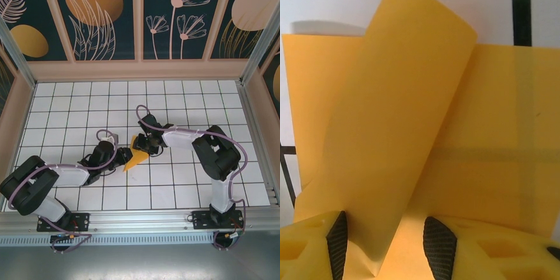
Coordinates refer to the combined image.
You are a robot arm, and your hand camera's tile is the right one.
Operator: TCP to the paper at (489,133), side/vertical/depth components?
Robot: Getting the fingertips onto the paper at (489,133) requires moving 25 millimetres to the right, 42 millimetres up and 9 millimetres back.
